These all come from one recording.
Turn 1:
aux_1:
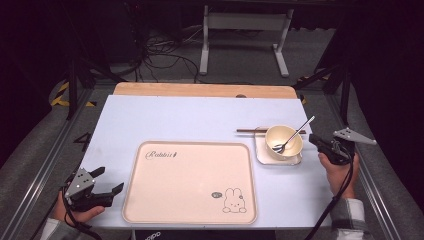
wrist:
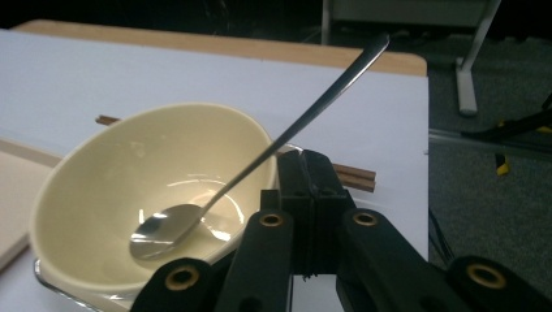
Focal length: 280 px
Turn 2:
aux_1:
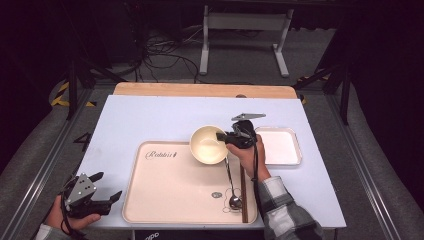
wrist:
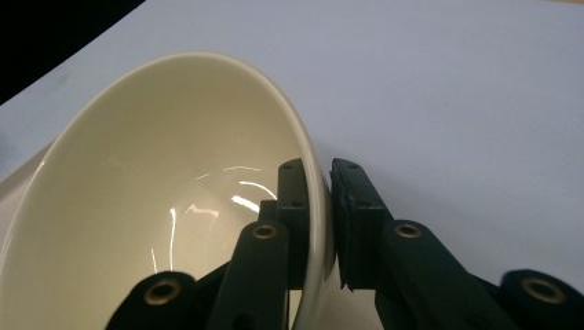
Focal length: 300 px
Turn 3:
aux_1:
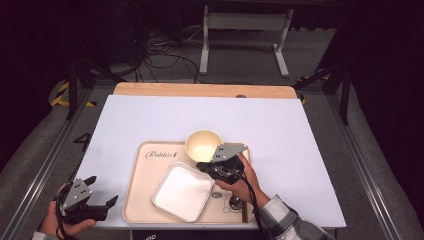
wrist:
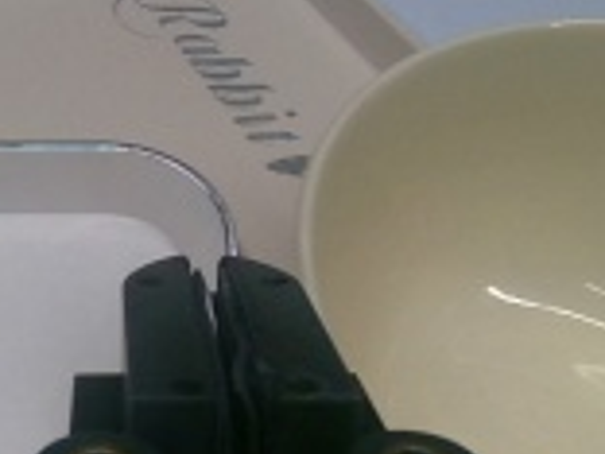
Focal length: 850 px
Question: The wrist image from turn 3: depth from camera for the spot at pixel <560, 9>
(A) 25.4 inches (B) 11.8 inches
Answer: B

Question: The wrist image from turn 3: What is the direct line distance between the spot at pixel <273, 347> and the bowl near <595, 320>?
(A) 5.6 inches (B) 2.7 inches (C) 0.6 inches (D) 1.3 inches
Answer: A

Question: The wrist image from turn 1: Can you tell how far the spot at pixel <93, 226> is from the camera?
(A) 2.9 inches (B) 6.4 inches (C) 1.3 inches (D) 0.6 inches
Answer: B

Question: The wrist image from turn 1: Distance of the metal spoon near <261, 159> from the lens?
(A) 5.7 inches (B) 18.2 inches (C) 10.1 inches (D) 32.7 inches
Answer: A

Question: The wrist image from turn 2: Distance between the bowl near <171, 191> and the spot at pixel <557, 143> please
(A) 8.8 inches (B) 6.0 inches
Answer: A

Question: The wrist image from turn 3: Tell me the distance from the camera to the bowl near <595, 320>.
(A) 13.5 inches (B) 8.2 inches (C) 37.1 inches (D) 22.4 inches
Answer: B

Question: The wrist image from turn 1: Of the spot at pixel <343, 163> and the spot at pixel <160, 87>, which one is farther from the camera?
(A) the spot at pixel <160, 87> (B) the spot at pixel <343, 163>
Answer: A

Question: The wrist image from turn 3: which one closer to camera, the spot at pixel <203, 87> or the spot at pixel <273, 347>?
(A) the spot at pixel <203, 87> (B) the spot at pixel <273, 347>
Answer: B

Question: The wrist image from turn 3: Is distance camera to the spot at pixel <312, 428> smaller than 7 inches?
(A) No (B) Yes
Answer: B

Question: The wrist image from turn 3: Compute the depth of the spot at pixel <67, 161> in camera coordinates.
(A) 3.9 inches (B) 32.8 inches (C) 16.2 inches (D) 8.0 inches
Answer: D

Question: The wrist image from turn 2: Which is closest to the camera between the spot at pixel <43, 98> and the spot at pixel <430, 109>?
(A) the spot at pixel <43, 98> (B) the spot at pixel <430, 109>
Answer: B

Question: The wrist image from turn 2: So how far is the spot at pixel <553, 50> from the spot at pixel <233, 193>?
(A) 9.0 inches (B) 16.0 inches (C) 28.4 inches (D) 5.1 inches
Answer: A

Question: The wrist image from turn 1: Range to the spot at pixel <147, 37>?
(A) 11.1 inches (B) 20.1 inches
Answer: B

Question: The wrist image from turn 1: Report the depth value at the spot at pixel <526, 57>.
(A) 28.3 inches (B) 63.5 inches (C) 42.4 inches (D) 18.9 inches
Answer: B

